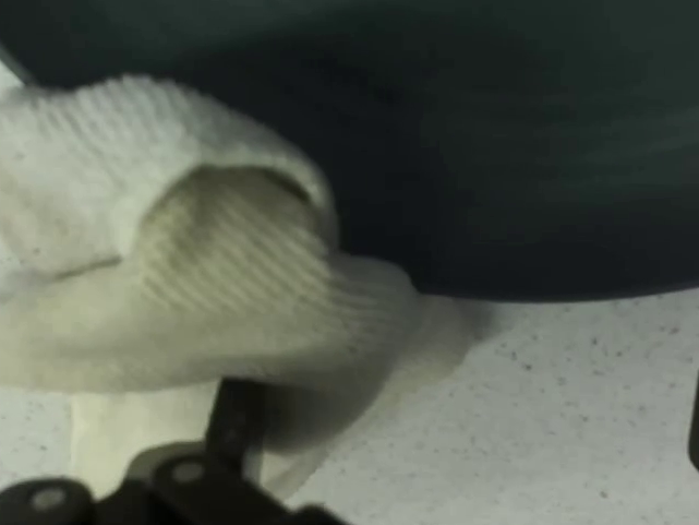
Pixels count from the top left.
point (434,190) depth (from camera)	0.179 m
estimated 3D distance, the cloth at pixel (207,297) to point (354,318)	0.027 m
depth reading for point (376,48)	0.173 m
